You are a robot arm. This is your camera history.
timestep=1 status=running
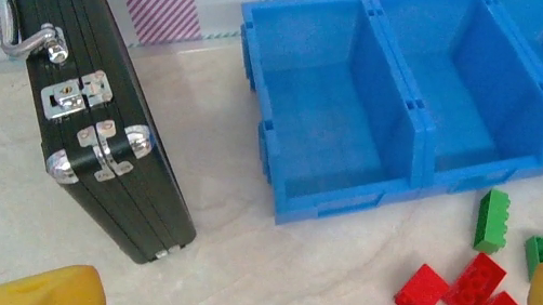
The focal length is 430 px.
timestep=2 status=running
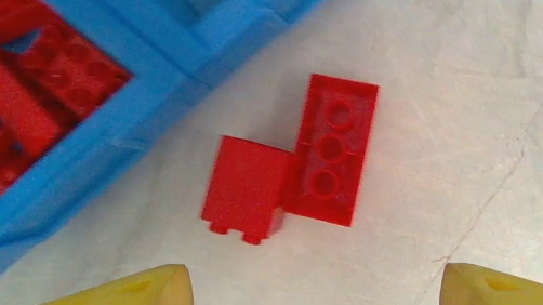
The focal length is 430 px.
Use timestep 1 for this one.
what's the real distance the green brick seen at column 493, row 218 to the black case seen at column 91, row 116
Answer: ~0.394 metres
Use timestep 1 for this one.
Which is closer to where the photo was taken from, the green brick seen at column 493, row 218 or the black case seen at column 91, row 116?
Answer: the black case
